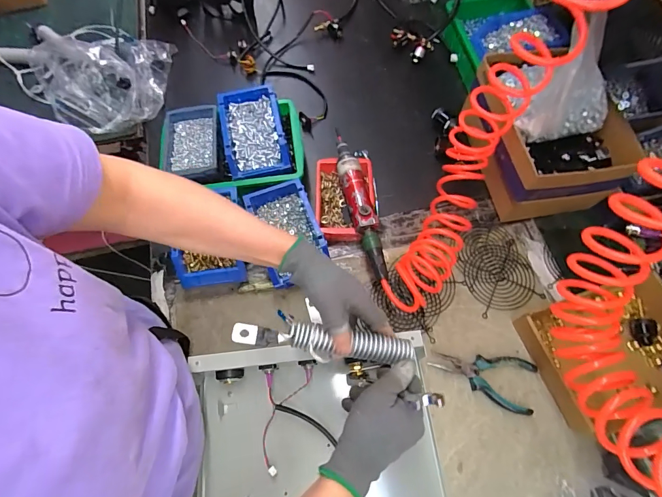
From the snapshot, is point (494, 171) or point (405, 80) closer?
point (494, 171)

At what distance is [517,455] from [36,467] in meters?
0.555

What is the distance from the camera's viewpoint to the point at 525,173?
54.3 cm

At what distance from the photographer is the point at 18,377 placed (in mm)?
201

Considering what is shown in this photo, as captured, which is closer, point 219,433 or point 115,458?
point 115,458

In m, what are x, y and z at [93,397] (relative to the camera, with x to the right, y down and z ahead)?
(-0.156, 0.098, 0.238)

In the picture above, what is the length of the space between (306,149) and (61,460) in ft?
2.042

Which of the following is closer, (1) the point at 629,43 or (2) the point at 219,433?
(2) the point at 219,433

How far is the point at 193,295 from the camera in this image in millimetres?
614

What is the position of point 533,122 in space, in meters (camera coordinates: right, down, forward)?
(0.304, -0.189, 0.546)

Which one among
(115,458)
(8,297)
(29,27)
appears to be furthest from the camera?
(29,27)

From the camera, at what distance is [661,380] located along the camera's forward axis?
1.757 feet

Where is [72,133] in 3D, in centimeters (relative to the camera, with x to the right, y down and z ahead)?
(-20.7, -9.2, 29.0)

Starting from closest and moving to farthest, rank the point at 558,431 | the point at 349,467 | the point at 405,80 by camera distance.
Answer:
the point at 349,467, the point at 558,431, the point at 405,80

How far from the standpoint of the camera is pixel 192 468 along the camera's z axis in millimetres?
432

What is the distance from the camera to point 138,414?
11.56 inches

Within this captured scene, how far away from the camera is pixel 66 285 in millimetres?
250

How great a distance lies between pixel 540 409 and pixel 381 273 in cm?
30.4

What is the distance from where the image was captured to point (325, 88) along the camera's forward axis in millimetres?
804

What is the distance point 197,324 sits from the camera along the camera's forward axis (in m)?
0.595

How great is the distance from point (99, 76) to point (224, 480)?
82.5 cm

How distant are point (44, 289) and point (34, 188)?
0.071 metres

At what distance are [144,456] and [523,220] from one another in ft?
2.131
